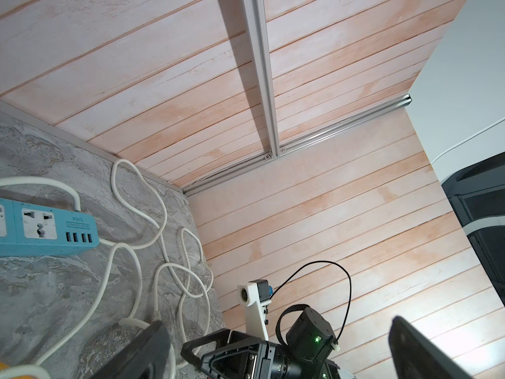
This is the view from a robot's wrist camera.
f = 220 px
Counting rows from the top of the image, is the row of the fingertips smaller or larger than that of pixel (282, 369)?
Smaller.
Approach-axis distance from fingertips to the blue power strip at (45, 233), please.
About 6.1in.
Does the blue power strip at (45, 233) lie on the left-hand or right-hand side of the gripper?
Left.
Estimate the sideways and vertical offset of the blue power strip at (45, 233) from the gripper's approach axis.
10.9in to the left / 2.4in down.
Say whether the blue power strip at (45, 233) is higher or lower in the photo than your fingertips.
Higher.
